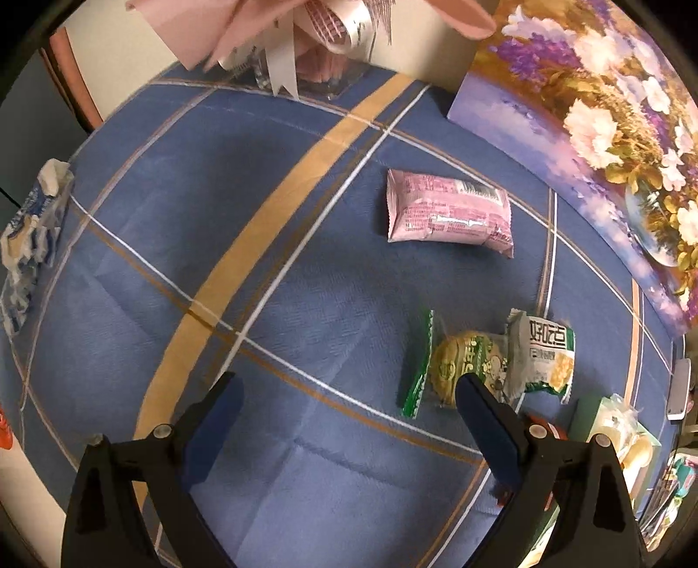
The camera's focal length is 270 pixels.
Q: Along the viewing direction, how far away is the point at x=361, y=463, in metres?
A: 0.145 metres
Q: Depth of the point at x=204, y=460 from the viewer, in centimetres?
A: 6.5 centimetres
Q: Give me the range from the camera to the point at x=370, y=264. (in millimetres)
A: 180 millimetres
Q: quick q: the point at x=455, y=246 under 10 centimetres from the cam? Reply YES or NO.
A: NO
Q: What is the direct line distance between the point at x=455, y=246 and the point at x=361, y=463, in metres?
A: 0.167 metres
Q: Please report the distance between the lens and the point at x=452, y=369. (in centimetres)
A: 14.6 centimetres
